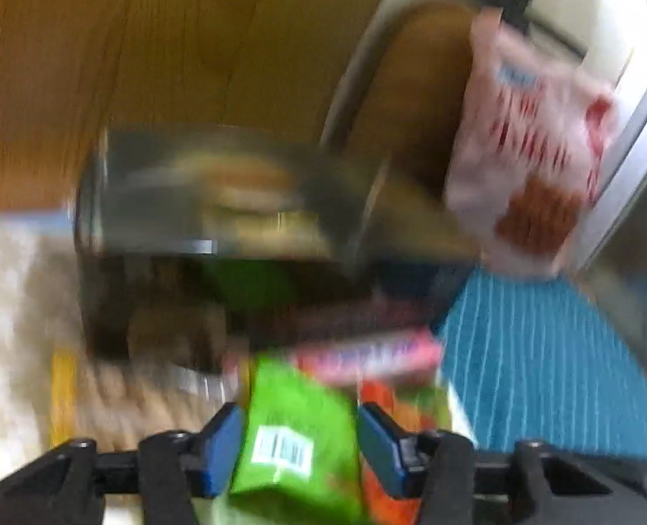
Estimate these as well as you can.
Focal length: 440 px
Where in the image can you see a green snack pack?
column 297, row 437
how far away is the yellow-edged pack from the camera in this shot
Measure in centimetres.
Approx. 14.6 cm
